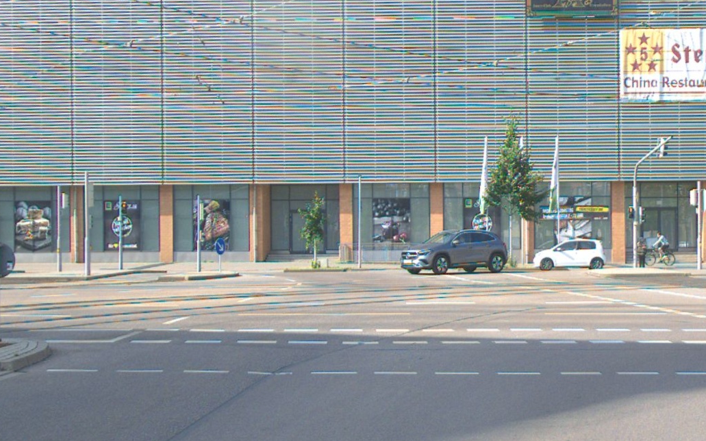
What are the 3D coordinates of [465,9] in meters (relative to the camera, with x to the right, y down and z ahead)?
(6.56, -11.81, 64.66)

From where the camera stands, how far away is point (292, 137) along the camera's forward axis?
66052 millimetres

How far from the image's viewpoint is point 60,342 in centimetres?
1508

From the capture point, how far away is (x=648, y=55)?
63.0m

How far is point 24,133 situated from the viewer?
68.2 metres

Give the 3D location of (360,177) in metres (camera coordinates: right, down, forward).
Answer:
(0.49, -2.38, 65.36)

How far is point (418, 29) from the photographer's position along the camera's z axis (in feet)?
213

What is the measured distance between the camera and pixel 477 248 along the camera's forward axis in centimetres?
4179

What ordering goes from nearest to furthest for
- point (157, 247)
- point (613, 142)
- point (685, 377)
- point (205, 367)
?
point (685, 377), point (205, 367), point (613, 142), point (157, 247)

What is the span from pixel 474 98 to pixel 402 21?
19.8ft

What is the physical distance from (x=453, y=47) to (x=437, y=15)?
79.6 inches

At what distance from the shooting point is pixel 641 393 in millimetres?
10639

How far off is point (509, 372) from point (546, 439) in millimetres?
3784

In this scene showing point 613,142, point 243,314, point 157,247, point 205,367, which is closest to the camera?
point 205,367

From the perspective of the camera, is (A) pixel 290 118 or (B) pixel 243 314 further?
(A) pixel 290 118

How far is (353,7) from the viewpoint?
65.7m

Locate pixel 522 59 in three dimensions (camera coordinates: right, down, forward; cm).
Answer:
(987, -902, 6423)

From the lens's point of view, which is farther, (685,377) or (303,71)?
(303,71)

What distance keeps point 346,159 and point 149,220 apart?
12.3 metres

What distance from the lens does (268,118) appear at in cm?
6627

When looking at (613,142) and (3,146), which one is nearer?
(613,142)

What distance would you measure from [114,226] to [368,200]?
50.2ft

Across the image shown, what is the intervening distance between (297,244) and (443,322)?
51.0 metres
